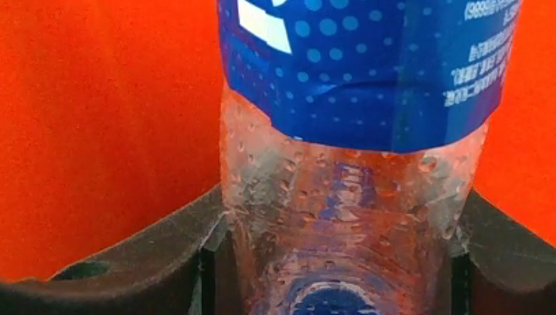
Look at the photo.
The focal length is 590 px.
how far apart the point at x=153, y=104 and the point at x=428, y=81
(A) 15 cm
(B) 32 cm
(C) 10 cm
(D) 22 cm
(B)
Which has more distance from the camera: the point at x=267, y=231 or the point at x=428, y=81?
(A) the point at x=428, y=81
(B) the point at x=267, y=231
(B)
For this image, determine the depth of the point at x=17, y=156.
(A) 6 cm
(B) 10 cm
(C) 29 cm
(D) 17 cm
(C)
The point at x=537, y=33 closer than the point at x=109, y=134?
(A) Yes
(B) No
(A)
